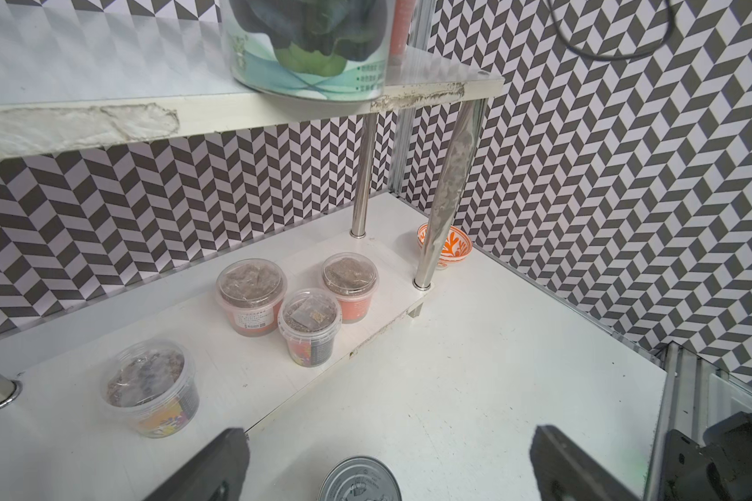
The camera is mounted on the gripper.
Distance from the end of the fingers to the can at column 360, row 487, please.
8.5 in, roughly.
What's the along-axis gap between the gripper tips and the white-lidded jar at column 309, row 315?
8.3 in or so.
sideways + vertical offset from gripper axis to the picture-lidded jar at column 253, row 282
It's 5.5 in to the left and 3.6 in down in the gripper's frame.
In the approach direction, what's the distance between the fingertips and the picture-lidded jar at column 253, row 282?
Something like 9.5 in.
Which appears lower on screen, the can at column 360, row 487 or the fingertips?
The can at column 360, row 487 is lower in the photo.
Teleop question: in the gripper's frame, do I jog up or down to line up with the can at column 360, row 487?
In the gripper frame, pointing straight at the can at column 360, row 487 requires the gripper to move down.
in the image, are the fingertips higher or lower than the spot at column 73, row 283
The fingertips are lower in the image.
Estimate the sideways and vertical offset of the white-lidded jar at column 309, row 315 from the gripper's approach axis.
To center the white-lidded jar at column 309, row 315 on the tool axis, the gripper moves 2.8 in to the left and 4.4 in down.
